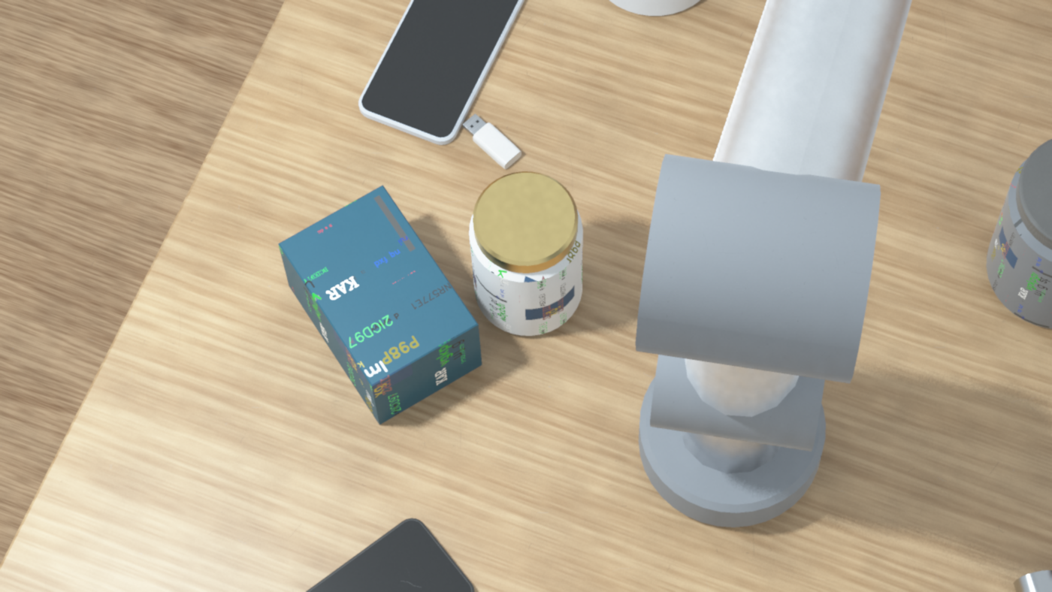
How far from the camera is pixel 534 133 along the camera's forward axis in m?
1.672

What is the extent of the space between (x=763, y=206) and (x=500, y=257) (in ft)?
1.526

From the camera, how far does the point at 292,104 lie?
1.685 metres

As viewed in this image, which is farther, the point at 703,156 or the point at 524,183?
the point at 703,156

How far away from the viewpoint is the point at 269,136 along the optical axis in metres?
1.675

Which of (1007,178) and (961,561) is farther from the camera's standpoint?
(1007,178)

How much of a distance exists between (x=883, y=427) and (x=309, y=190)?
41.3 centimetres

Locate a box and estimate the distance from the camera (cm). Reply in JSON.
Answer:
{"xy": [382, 304], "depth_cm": 154.8}

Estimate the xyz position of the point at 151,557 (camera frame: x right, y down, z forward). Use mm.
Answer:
(-236, 165, 1552)

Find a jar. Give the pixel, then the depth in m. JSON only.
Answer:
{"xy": [527, 253], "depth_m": 1.514}

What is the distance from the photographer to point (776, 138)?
110.8 cm

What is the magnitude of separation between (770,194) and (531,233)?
1.512 feet

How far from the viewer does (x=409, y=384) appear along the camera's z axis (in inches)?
61.30

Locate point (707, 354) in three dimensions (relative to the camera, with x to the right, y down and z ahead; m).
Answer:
(0.080, 0.026, 1.086)

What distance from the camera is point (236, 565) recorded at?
154.8 centimetres

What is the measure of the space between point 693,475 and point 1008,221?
0.828 ft

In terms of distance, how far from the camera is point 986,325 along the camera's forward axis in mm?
1606

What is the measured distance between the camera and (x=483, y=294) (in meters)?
1.579
